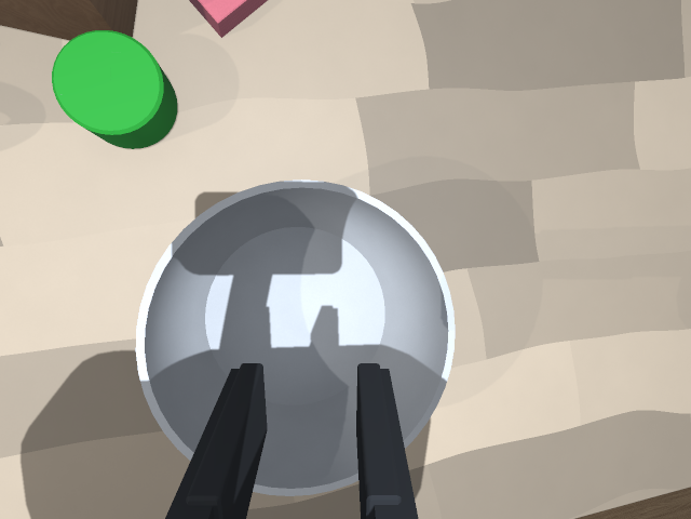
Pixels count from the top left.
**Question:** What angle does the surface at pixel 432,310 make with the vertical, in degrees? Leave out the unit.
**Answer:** 6

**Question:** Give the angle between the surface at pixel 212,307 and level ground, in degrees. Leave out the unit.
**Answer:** 1

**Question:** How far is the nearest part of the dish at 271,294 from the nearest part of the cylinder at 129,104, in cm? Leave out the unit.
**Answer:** 5.3

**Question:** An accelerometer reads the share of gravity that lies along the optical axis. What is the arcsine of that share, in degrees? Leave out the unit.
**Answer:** 80

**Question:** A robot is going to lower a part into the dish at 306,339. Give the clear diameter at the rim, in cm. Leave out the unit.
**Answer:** 12.4

